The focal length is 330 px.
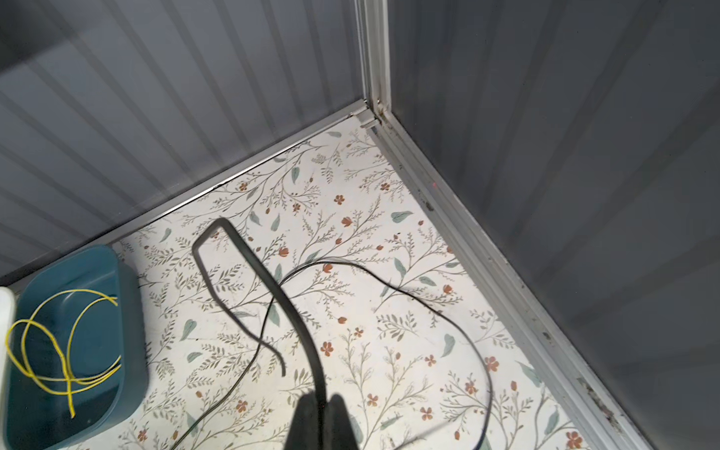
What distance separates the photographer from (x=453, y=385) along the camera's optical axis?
0.407 m

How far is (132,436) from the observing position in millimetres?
408

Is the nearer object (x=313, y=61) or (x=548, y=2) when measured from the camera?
(x=548, y=2)

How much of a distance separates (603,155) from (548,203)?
8.8cm

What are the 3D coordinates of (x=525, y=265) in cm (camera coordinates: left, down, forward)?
(-21.4, 5.1, 46.9)

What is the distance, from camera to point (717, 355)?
278 millimetres

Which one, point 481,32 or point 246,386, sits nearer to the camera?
point 481,32

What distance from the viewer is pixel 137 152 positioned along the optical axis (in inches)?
19.43

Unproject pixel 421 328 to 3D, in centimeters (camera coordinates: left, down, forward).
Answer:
(-7.5, 12.3, 43.7)

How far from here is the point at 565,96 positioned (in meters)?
0.288

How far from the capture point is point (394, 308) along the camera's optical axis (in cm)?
45.2

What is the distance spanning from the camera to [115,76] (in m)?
0.402

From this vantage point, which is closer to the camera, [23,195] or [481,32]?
[481,32]

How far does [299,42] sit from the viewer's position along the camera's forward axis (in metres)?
0.499

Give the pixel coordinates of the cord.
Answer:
(254,267)

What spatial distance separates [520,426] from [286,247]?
0.356m

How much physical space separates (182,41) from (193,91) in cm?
6.9

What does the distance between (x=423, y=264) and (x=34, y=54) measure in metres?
0.532
